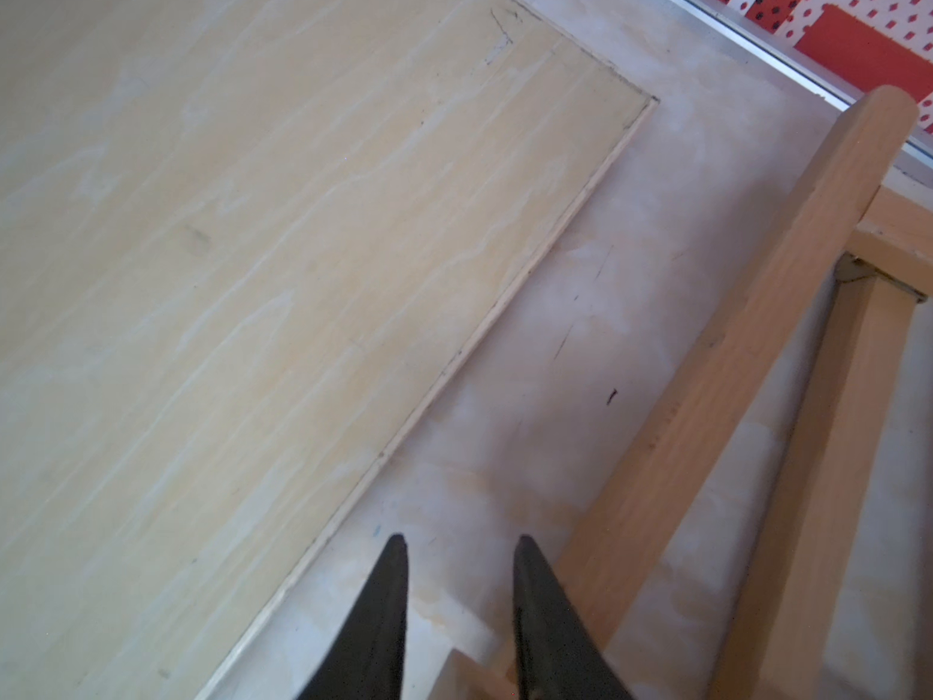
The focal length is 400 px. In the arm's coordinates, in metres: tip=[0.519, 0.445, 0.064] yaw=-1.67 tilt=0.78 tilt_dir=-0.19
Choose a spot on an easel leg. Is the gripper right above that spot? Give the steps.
Easel leg: pixel (744, 366)
Where the gripper would land: (441, 538)
Offset right in the picture ≈ 0.095 m
Offset up in the picture ≈ 0.051 m
Picture right, in the arm's axes = (cos(yaw), sin(yaw)) = (cos(-1.67), sin(-1.67)) = (-0.099, -0.995)
Picture up, in the arm's axes = (-sin(yaw), cos(yaw)) = (0.995, -0.099)
Move = offset right · picture right + offset up · picture up = 0.095 · (-0.099, -0.995) + 0.051 · (0.995, -0.099) = (0.041, -0.100) m
Goal = tip + move = (0.519, 0.445) + (0.041, -0.100) = (0.560, 0.345) m
Distance to move = √(0.041² + (-0.100)²) = 0.108 m
Lined up (within 0.02 m)? 0.108 ≥ 0.02, so no
